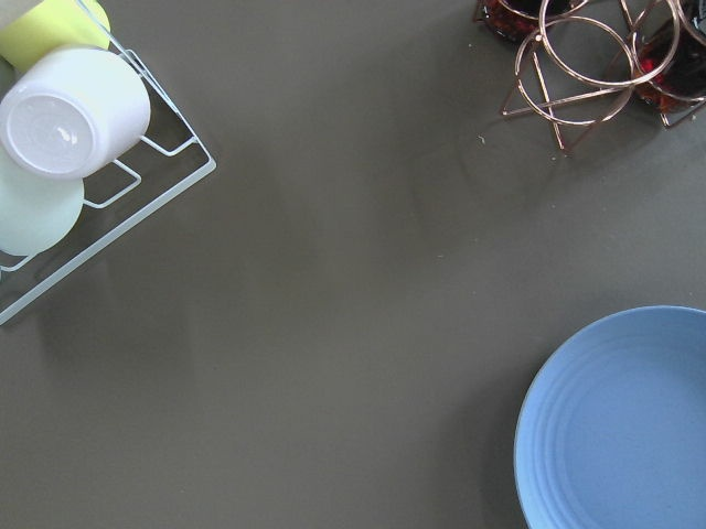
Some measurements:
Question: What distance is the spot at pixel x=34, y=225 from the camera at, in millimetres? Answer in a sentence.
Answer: The z-distance from the camera to the spot at pixel x=34, y=225 is 335 mm.

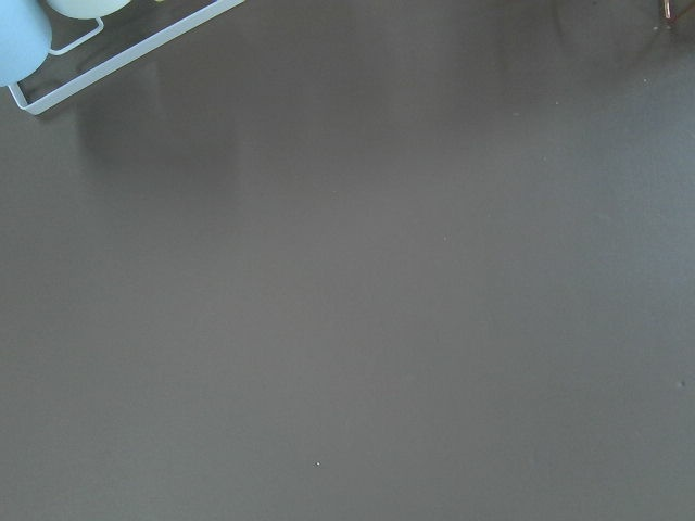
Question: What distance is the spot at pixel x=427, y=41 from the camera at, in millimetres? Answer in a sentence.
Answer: The z-distance from the camera to the spot at pixel x=427, y=41 is 383 mm.

